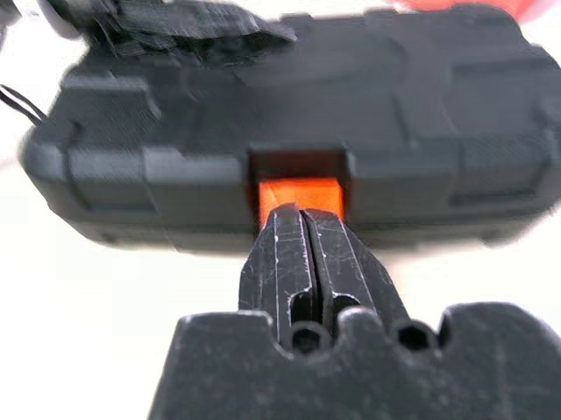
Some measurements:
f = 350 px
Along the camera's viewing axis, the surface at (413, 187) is 13 centimeters out.
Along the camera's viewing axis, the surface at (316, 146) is 12 centimeters out.
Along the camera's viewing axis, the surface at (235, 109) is 14 centimeters out.
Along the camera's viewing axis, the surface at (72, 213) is 14 centimeters out.
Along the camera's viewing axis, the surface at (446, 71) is 15 centimeters out.
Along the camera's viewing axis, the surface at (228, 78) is 15 centimeters out.
